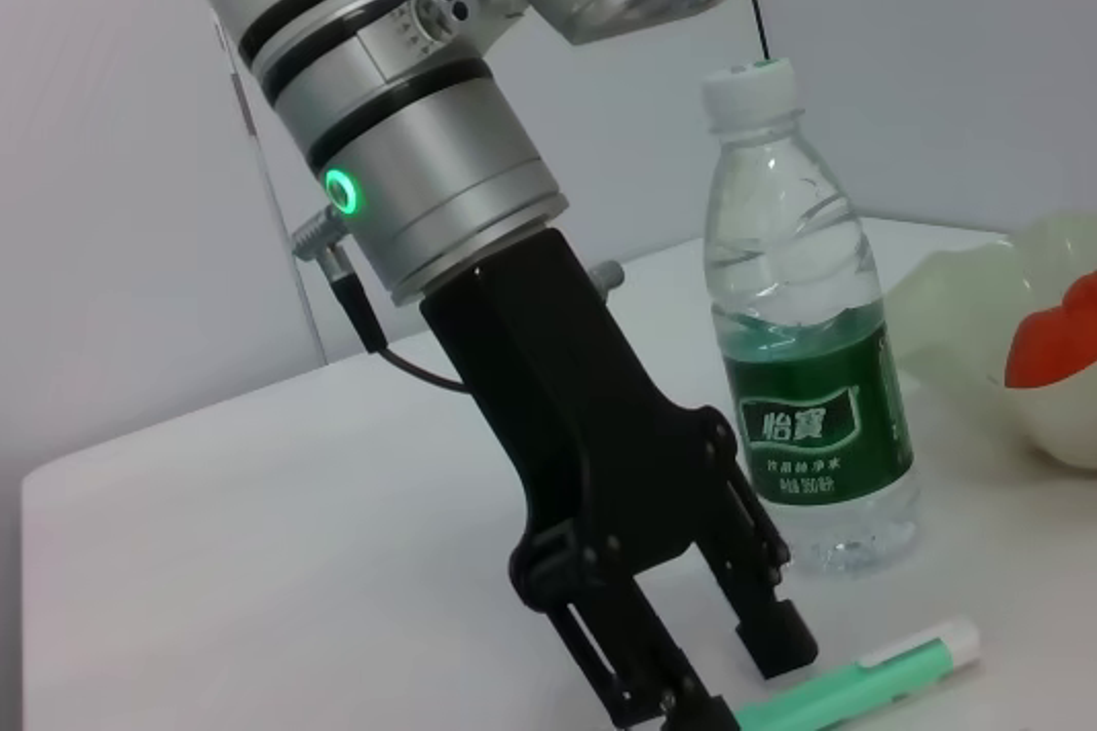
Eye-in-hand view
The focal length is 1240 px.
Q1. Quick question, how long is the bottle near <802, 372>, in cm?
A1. 17.6 cm or so.

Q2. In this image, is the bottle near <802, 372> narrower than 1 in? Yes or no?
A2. No

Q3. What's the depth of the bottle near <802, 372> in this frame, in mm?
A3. Roughly 416 mm.

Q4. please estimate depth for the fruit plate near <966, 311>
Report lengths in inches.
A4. 22.1 in from the camera.

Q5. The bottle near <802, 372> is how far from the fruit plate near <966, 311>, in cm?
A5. Just about 17.0 cm.

